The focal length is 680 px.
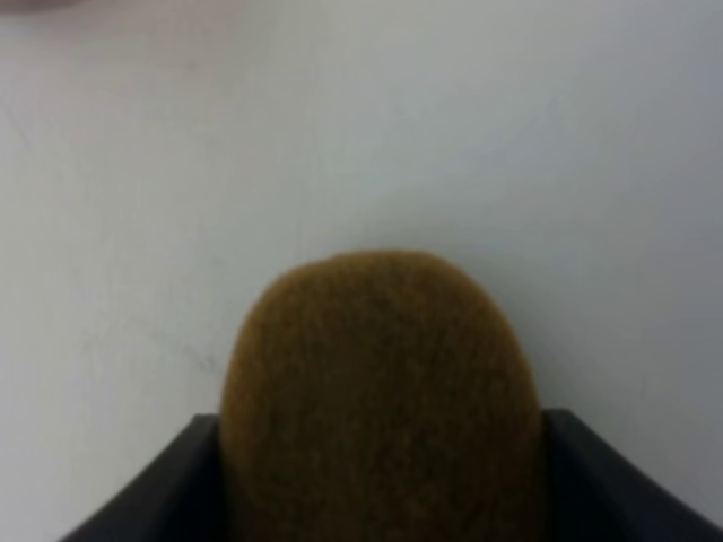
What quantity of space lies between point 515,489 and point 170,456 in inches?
2.07

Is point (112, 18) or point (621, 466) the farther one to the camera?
point (112, 18)

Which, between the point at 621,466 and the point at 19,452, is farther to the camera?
the point at 19,452

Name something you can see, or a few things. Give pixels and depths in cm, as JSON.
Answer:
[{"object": "kiwi", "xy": [380, 396], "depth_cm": 10.7}]

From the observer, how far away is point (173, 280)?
0.456 feet

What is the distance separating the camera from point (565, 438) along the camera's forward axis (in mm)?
110

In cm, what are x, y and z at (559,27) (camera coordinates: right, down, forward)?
(3.8, -4.8, 13.3)

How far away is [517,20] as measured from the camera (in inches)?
5.25

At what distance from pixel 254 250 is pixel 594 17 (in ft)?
0.263

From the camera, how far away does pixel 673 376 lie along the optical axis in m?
0.141

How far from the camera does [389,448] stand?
10.5 cm

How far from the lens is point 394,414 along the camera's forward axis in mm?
106

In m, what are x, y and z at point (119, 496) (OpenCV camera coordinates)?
(-0.032, 0.029, 0.090)

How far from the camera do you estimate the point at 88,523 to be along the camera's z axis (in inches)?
3.34

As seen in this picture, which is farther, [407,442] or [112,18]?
[112,18]

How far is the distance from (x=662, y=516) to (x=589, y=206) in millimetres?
69

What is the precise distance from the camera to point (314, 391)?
10.7cm

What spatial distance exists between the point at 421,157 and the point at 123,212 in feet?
0.200
